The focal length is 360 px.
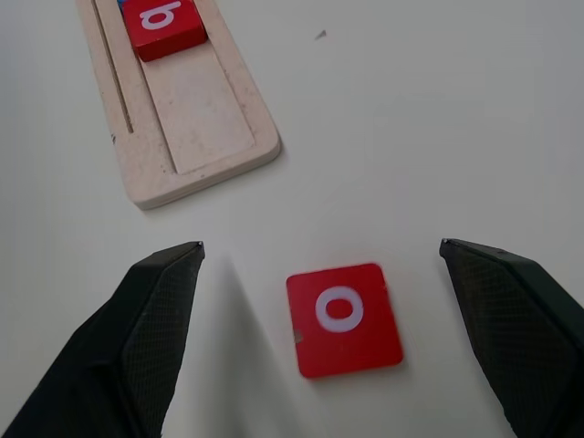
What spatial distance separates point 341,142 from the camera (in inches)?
5.88

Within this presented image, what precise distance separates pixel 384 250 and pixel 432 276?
1.8 centimetres

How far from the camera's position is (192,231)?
13.9 cm

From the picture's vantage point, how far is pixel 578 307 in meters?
0.064

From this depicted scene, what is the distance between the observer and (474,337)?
8.7cm

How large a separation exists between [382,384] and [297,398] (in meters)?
0.027

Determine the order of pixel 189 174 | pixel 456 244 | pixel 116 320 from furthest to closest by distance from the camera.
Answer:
pixel 189 174, pixel 456 244, pixel 116 320

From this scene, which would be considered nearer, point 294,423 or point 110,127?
point 294,423

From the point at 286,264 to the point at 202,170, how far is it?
0.162 feet

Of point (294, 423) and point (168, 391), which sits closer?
point (168, 391)

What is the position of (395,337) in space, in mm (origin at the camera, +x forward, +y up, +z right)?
(110, -37, 33)

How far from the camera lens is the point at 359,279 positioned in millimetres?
117

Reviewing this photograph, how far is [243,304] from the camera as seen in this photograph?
0.416 ft

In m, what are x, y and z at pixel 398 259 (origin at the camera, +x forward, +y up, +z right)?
(0.127, -0.015, 0.040)

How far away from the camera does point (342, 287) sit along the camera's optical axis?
0.382ft

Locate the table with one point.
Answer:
[456,109]

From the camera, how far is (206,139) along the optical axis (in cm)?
14.8

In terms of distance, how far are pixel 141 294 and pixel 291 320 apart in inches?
2.30
